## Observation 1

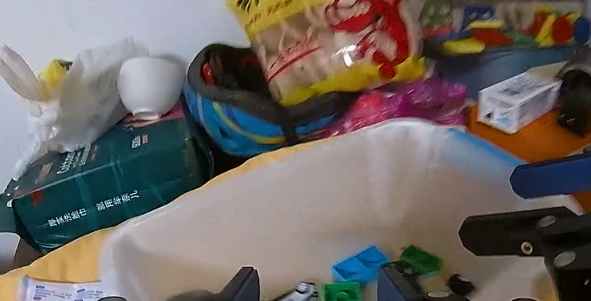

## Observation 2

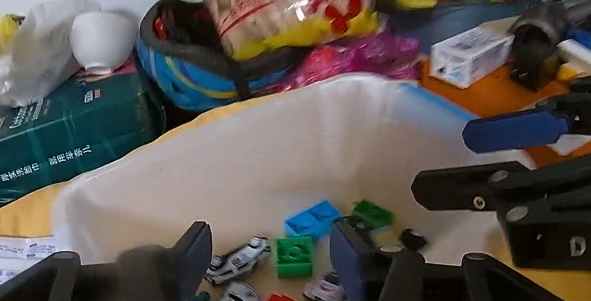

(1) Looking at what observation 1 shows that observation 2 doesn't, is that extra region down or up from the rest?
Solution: Up
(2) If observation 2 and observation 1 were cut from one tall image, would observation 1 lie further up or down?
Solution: Up
